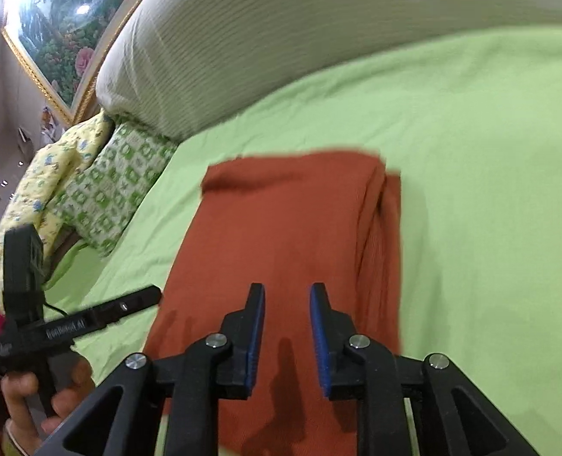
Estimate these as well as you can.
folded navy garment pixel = No folded navy garment in view
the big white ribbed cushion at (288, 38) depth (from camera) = 34.9 centimeters
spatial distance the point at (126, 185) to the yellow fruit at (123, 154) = Not in this picture
